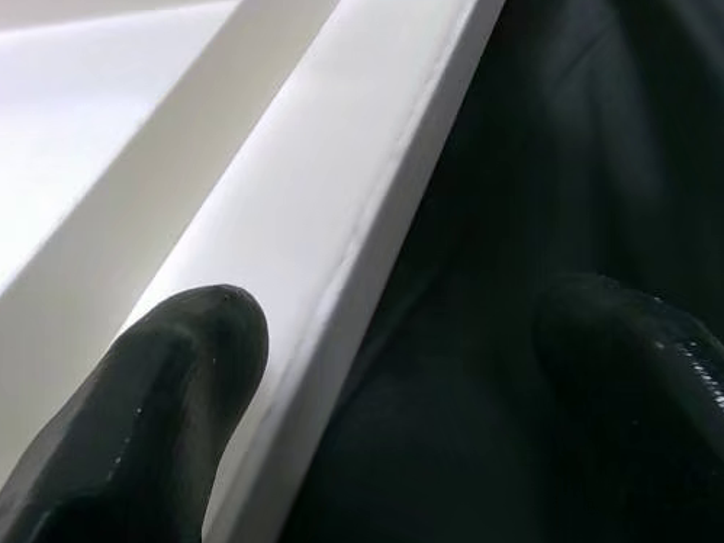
[request] From this vantage point, how far off is the surface at (467, 304)? Report lengths in inches. Just the number.
[reply] 5.5
[request] Find the depth of the surface at (592, 50). Report lengths in inches. Just the number.
[reply] 7.9
[request] distance from camera to the surface at (308, 214)? Report lengths in inches. Just the number.
[reply] 6.1
